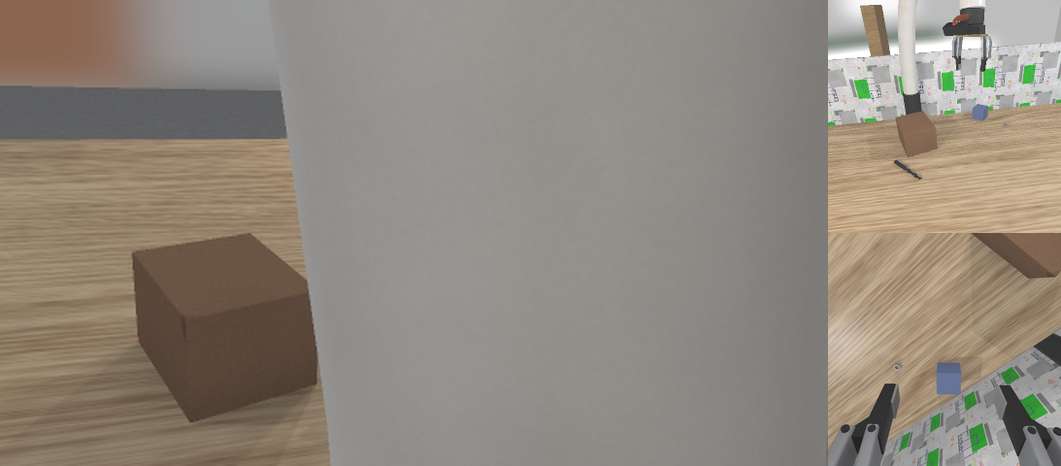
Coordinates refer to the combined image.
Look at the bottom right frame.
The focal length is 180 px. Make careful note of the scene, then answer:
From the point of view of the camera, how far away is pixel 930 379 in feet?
1.291

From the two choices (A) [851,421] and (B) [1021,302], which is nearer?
(B) [1021,302]

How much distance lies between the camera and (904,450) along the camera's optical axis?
3.150ft

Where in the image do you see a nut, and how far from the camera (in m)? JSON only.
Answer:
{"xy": [896, 368], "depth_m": 0.380}

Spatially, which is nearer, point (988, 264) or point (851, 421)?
point (988, 264)

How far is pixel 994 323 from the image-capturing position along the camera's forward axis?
349mm

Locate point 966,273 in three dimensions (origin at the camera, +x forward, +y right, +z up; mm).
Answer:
(318, 38, 135)

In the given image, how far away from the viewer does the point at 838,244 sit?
30.2cm

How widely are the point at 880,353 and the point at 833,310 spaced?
0.123 meters

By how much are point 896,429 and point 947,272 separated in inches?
15.09

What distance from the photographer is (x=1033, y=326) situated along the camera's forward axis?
1.151 feet

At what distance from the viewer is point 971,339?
0.360 metres

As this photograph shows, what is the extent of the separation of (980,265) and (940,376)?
212mm

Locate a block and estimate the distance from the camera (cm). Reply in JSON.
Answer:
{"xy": [949, 378], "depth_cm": 33.9}

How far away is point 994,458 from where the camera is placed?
592mm

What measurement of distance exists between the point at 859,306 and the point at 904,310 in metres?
0.088

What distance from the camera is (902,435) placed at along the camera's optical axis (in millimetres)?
1099

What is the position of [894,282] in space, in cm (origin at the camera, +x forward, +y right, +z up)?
(32.3, -9.2, 12.4)
